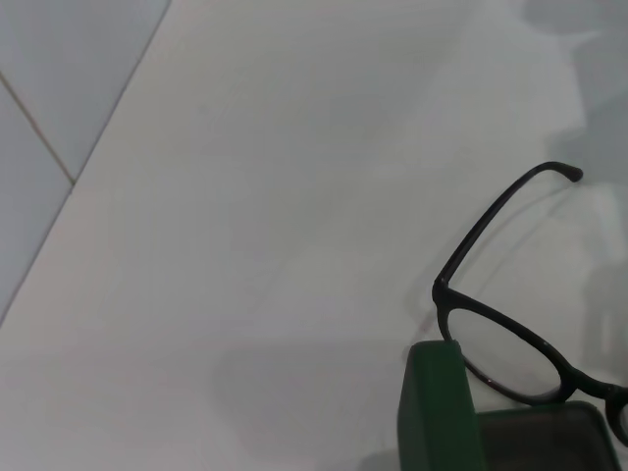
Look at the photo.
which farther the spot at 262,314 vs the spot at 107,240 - the spot at 107,240
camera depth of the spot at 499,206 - 360 millimeters
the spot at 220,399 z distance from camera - 316 millimeters
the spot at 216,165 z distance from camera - 436 millimeters
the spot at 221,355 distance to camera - 333 millimeters
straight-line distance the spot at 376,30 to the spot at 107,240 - 279 millimeters
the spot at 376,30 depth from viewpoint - 504 millimeters
